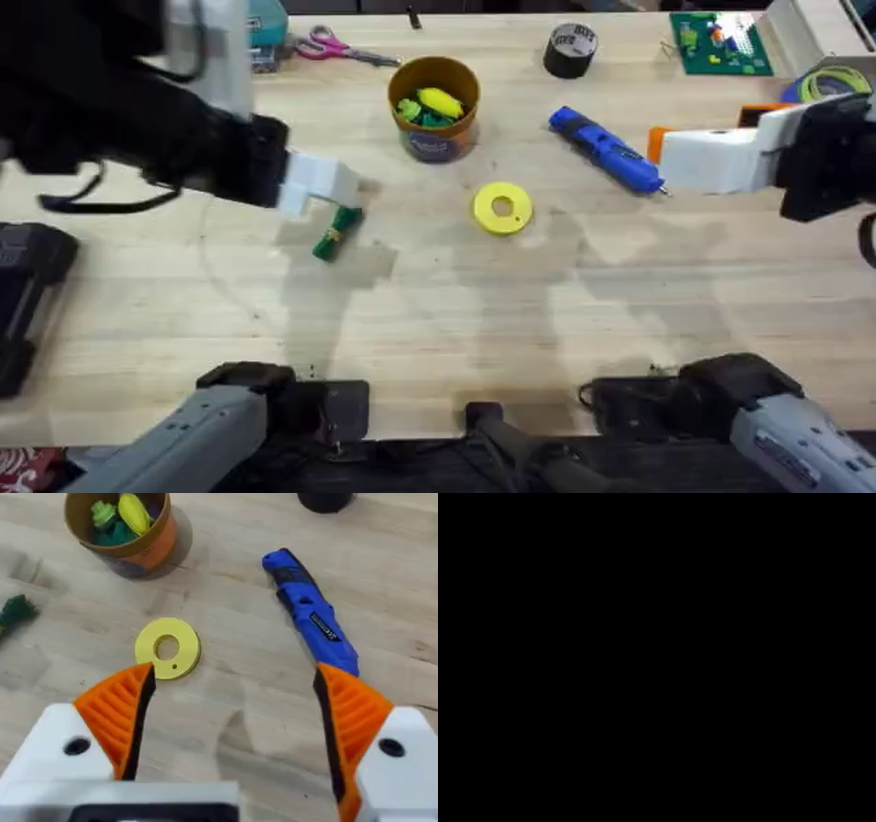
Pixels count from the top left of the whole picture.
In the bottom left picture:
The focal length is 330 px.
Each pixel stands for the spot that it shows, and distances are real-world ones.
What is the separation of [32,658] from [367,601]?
1.613 feet

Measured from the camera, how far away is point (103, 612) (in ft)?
1.653

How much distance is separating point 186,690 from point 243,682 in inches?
3.15

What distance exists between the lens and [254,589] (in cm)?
48.6

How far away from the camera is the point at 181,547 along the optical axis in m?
0.516

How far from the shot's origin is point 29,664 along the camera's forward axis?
1.632 feet

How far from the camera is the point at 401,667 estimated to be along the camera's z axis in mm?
438

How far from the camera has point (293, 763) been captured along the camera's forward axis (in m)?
0.426

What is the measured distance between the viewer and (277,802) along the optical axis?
1.369 feet

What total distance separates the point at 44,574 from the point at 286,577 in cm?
37.7

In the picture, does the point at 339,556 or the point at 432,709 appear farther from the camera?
the point at 339,556

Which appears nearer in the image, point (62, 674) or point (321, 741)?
point (321, 741)

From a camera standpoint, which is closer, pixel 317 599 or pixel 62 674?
pixel 317 599

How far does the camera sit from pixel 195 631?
48.1 centimetres

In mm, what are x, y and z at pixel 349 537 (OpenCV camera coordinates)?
(193, -178, 489)

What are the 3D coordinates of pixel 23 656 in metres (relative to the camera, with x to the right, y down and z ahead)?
(-0.290, -0.002, 0.501)

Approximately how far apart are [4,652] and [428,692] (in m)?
0.600
